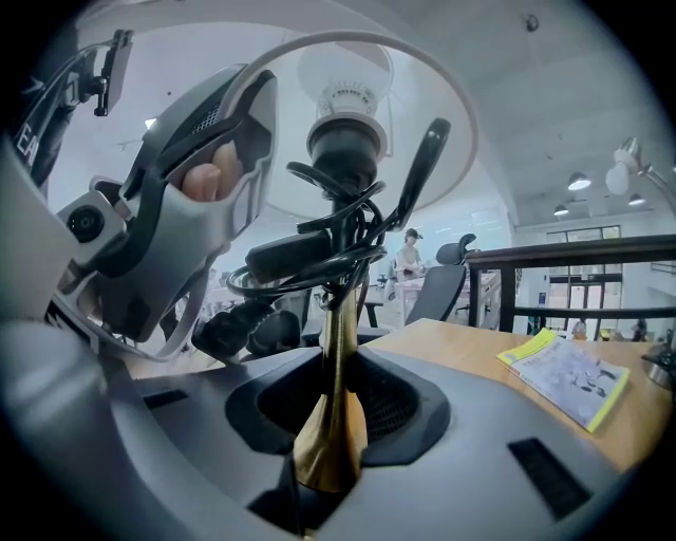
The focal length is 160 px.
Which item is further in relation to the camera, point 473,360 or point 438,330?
point 438,330

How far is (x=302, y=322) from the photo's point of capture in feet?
3.360

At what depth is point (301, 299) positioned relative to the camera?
3.431 feet

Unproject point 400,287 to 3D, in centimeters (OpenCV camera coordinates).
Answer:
(76.3, 21.9, 188.6)

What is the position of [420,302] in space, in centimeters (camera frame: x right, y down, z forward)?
(51.2, 20.3, 92.4)

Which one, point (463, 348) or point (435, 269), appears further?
point (435, 269)

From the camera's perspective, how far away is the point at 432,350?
1.217ft

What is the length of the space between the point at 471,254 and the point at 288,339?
1157 mm

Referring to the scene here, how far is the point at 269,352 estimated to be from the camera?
1013 mm

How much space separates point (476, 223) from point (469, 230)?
30.4 cm

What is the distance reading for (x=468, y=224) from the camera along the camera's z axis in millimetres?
3842

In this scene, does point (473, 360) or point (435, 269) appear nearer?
point (473, 360)

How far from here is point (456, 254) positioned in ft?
2.328

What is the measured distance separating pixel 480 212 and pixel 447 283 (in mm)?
4798

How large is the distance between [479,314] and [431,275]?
430mm

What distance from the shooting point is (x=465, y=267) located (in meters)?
0.580

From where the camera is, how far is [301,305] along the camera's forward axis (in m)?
1.040
